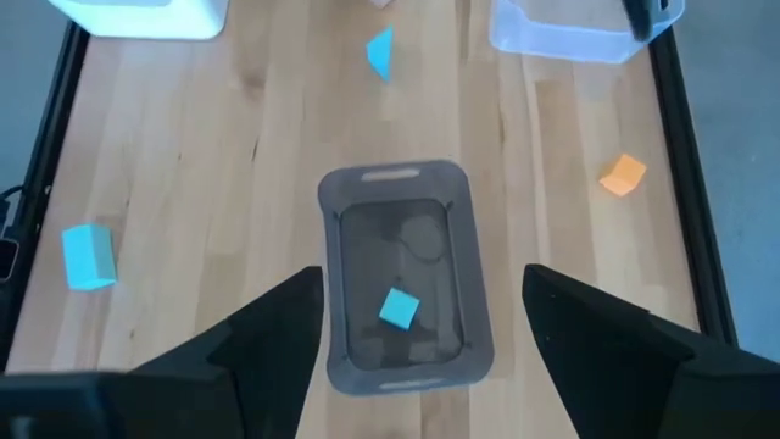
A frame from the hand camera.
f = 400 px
[request] Fingertips: closer than 30 centimeters to the small teal block at x=90, y=268? Return a boolean.
[reply] False
[request] Fingertips: closer than 80 centimeters to the orange block at x=622, y=177? Return a boolean.
[reply] True
